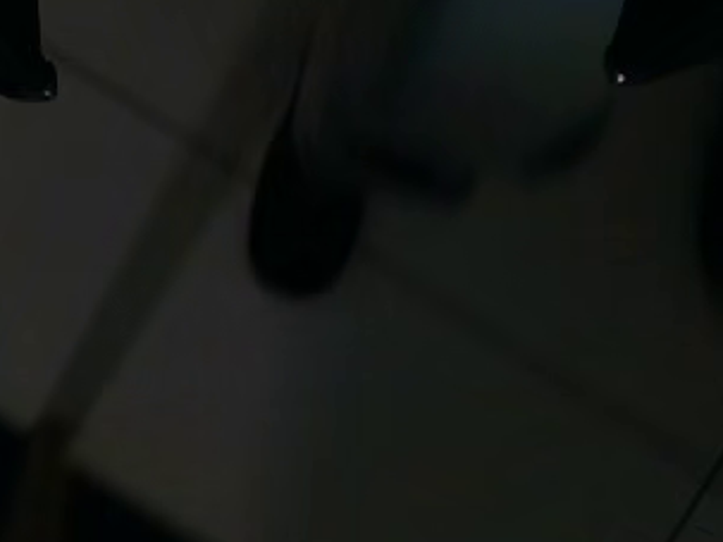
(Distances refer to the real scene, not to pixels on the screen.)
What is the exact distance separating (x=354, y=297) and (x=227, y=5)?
0.742ft

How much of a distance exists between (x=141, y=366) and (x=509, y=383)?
26.5 cm

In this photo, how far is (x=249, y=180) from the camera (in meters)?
0.666

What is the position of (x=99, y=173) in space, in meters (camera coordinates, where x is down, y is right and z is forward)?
(-0.069, -0.188, 0.654)

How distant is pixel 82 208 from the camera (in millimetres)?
655

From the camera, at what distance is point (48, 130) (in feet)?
2.124

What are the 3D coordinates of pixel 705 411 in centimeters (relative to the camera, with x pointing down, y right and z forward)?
(10.1, 24.6, 71.9)

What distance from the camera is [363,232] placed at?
2.234 ft

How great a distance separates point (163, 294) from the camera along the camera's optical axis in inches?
26.33

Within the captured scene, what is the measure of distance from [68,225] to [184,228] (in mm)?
84

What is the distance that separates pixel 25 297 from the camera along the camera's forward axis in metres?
0.661

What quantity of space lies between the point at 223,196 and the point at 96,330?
0.133 meters

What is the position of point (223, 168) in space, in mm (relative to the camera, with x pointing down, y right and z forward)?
(-73, -99, 662)

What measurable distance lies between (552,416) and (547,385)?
2.3 cm

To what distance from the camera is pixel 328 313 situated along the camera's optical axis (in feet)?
2.242

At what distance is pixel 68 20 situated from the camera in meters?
0.638

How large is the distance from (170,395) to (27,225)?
0.160m

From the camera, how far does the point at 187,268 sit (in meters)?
0.668
